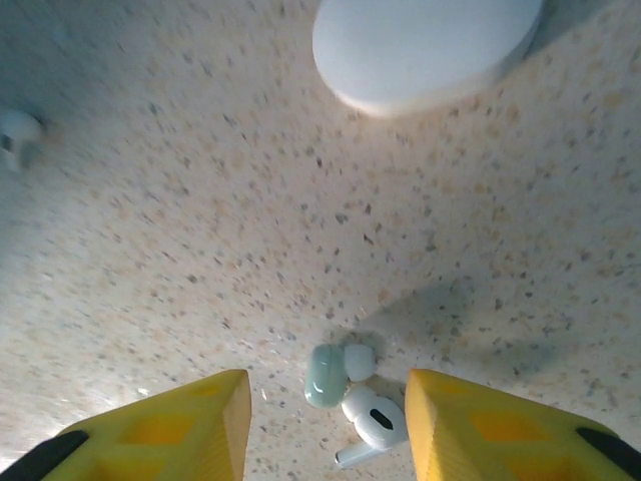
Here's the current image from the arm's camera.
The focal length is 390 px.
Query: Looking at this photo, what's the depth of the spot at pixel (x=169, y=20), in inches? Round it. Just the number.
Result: 6
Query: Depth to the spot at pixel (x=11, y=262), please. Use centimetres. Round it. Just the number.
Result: 21
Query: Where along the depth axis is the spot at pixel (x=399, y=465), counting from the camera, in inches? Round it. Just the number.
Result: 5
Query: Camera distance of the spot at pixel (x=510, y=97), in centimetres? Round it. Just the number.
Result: 11
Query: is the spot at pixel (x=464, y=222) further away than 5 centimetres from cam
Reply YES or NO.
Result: YES
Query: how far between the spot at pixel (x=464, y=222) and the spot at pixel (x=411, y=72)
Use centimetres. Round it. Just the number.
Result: 5
